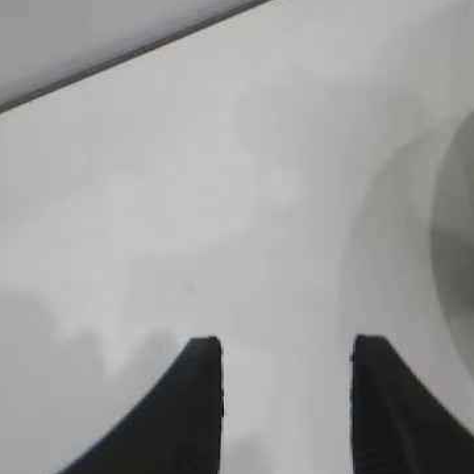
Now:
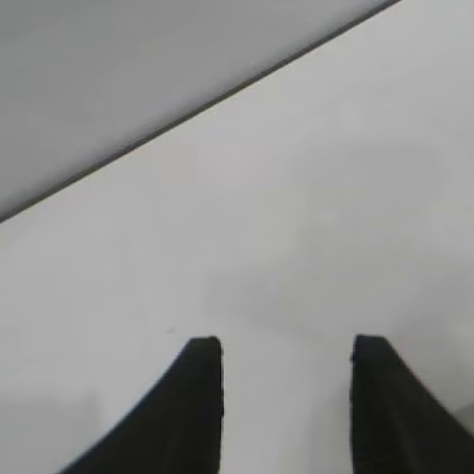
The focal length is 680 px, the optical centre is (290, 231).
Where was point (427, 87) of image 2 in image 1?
out of view
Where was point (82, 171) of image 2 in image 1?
[95, 67]
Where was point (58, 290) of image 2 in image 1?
[55, 215]
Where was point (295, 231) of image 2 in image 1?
[352, 174]
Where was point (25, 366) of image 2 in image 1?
[6, 309]
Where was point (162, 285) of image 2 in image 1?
[187, 223]
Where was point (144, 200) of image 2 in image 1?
[172, 114]
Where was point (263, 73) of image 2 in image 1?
out of view
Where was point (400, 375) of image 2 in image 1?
on the gripper
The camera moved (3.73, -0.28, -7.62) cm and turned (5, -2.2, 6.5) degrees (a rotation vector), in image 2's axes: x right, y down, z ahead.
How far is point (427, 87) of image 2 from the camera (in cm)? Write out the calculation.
In image 1: out of view, so can't triangulate
Estimated depth: about 46.0 cm
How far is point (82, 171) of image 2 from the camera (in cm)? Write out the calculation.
In image 1: (95, 67)
Lens distortion: small
With the camera's turn undone = (95, 67) rotated by (-5, 2.2, -6.5) degrees = (112, 151)
Shift in x = 112 - 82 = 30 px
Pixels from centre = 112 - 290 = -178 px
Depth = (focal length * move right - pixels from centre * move ahead) / shift = (680 * 3.73 - (-178) * (-7.62)) / 30 = (2536.4 - 1356.36) / 30 = 1180.04 / 30 = 39.3 cm
